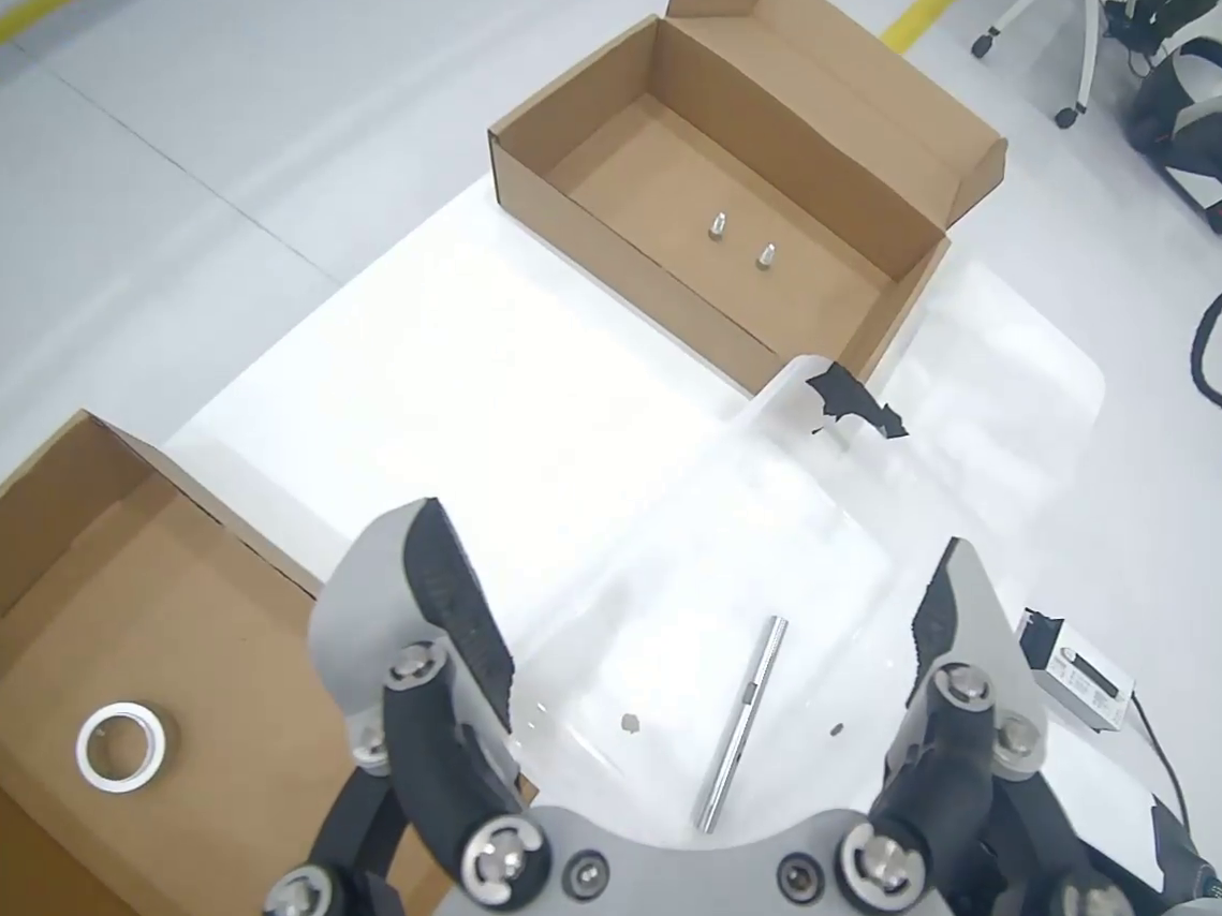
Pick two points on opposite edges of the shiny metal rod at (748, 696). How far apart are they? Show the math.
Physical span ~ 15.8 cm
Endpoints: (700, 830), (778, 616)
Span in the image = sqrt((778 - 700)**2 + (830 - 616)**2) = 228 px
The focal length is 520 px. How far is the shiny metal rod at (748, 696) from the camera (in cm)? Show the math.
Distance = focal length * physical span / span in the image = 520 * 15.8 / 228 = 36.0 cm
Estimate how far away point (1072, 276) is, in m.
1.49
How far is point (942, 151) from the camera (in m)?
0.54
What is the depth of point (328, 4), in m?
1.08
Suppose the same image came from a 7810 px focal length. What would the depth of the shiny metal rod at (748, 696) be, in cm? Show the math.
Distance = focal length * physical span / span in the image = 7810 * 15.8 / 228 = 541.2 cm
